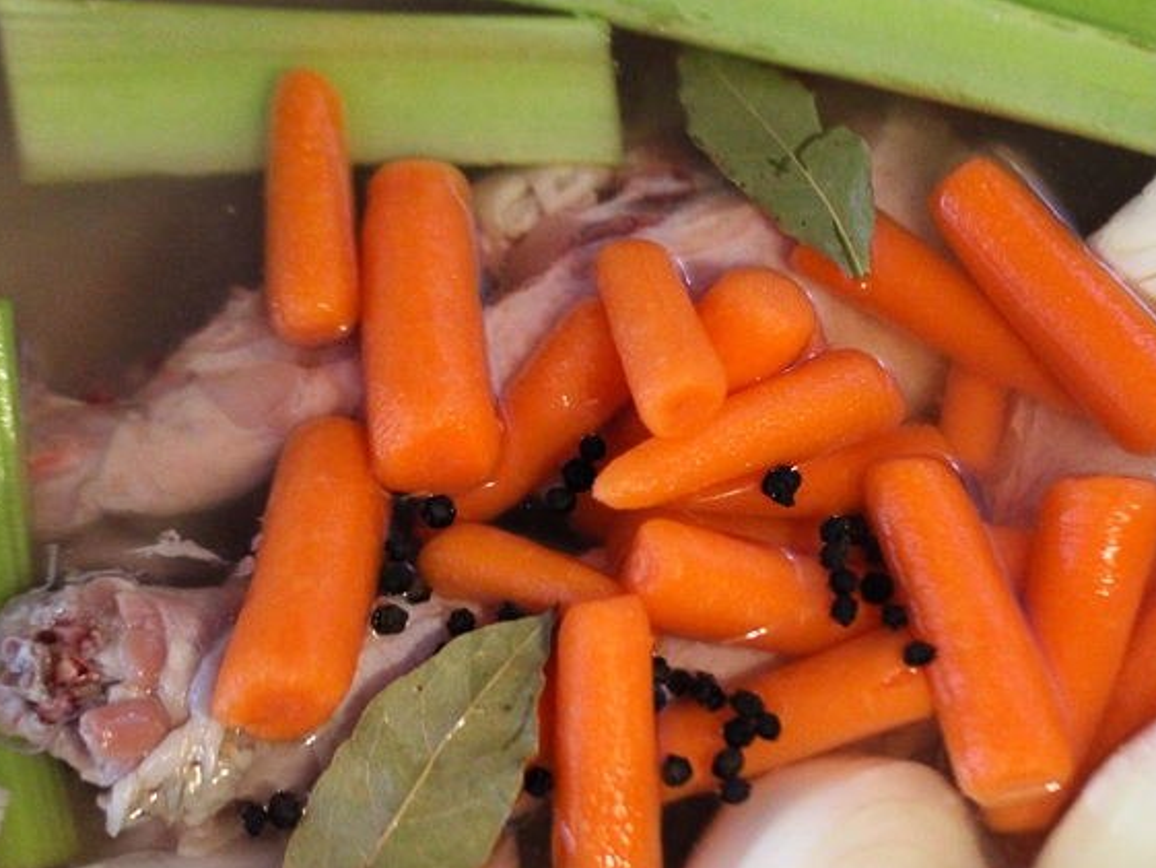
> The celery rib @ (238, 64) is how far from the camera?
11.5 inches.
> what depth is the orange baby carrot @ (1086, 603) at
Roughly 10.1 inches from the viewpoint.
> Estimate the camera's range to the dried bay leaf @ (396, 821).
I'd estimate 9.3 inches.
